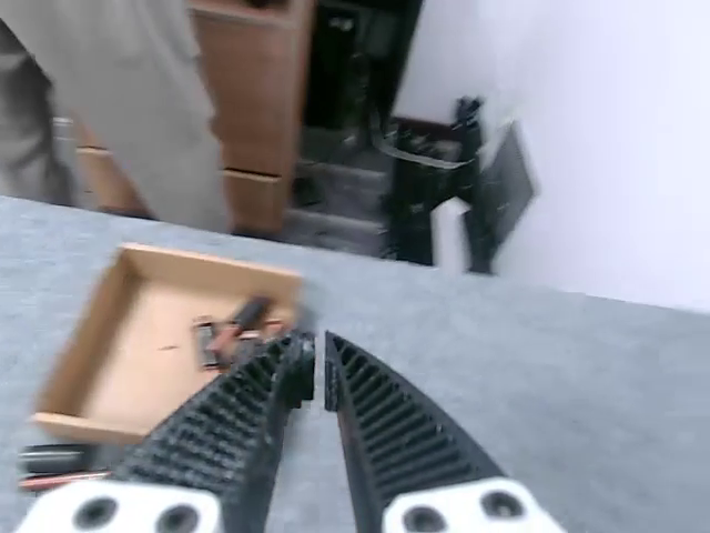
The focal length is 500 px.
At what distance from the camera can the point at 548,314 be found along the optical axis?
1.528 feet

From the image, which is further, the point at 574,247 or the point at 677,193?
the point at 574,247

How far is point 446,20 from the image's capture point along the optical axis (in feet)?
4.602

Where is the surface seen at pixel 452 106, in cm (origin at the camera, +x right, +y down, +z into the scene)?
(32.7, -48.2, 159.2)

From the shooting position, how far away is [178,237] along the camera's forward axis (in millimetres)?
468

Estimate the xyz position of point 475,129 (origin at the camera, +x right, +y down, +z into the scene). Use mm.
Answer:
(366, -374, 1457)

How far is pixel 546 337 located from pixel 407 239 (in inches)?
34.26

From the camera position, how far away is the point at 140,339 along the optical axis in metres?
0.407

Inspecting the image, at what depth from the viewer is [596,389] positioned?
42.7cm

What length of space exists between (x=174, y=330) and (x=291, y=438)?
13.2cm

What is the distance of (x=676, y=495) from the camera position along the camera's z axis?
38.1cm

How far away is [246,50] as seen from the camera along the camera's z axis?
1029 millimetres

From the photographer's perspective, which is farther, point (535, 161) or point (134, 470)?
point (535, 161)

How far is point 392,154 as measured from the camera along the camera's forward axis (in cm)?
155.6

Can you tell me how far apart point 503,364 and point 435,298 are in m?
0.082

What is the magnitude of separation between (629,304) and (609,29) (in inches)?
24.68

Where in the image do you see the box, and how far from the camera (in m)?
[139, 345], 0.404 m

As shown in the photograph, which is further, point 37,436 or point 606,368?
point 606,368
